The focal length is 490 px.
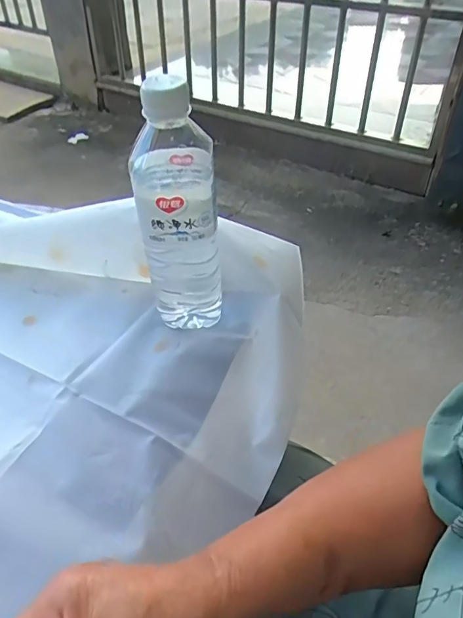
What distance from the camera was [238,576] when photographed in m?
0.25

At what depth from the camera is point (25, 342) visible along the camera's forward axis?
439 mm

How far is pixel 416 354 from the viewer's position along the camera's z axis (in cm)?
110.1

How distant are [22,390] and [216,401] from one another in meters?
0.16

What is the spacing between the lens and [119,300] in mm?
480

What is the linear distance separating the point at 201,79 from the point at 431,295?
4.073 ft

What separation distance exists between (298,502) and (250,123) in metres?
1.68

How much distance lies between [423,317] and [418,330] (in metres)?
0.07

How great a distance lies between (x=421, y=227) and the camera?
1471 millimetres

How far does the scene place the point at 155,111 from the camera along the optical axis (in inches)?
12.67

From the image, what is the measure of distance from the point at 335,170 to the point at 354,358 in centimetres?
88.9

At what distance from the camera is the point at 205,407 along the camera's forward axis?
1.305 ft

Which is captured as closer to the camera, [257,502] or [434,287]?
[257,502]

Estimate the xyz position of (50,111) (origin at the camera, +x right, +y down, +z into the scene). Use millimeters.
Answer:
(-832, -908, 2256)

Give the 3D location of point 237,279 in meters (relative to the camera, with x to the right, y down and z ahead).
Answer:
(0.006, -0.027, 0.438)

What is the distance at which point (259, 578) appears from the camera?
250mm

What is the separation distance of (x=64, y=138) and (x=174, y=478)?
6.451ft

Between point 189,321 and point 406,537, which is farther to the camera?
point 189,321

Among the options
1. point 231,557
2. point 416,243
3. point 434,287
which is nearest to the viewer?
point 231,557

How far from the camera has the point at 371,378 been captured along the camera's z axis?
1.04m

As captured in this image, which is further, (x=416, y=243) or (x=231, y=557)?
(x=416, y=243)

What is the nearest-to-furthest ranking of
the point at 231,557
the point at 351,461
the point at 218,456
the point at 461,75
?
the point at 231,557, the point at 351,461, the point at 218,456, the point at 461,75

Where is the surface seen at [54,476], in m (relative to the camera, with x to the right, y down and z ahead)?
(-0.127, 0.120, 0.350)
